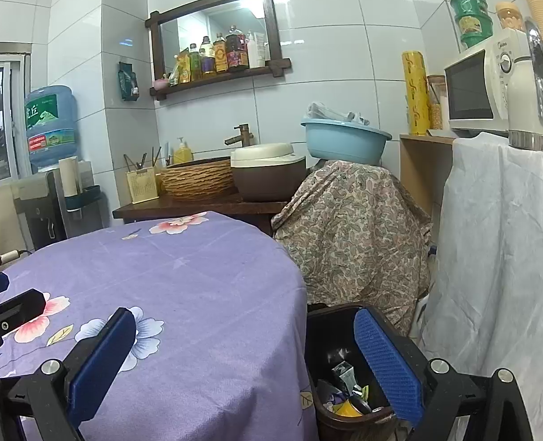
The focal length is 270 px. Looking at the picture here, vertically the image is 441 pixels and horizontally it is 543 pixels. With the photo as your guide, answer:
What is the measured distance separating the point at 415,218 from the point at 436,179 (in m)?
0.407

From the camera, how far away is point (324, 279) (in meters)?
0.957

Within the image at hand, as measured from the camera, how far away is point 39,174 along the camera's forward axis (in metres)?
0.869

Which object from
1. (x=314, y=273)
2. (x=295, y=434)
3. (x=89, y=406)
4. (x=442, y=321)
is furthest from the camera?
(x=314, y=273)

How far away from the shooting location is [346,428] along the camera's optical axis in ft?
1.035

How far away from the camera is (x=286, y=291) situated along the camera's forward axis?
1.278ft

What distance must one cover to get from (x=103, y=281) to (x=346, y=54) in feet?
4.371

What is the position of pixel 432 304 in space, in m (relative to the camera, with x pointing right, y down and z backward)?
(0.442, 0.218, -0.622)

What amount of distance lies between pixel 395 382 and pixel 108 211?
1.393 metres

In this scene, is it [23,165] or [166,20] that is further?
[166,20]

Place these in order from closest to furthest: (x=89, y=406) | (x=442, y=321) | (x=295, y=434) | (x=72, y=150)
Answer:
(x=89, y=406)
(x=295, y=434)
(x=442, y=321)
(x=72, y=150)

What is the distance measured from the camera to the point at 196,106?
4.407 ft

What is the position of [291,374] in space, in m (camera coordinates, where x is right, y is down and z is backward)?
(0.026, 0.173, -0.275)

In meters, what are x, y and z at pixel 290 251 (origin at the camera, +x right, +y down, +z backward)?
(0.068, 0.106, -0.948)

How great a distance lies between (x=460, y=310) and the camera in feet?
1.531

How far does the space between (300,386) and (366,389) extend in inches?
15.11

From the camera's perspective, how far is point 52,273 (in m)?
0.461

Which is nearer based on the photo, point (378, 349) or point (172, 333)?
point (378, 349)

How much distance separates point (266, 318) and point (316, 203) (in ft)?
1.973

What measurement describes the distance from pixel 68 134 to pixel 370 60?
4.882 feet

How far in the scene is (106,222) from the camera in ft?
3.937

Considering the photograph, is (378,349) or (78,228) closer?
(378,349)

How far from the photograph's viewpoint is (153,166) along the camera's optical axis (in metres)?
1.198
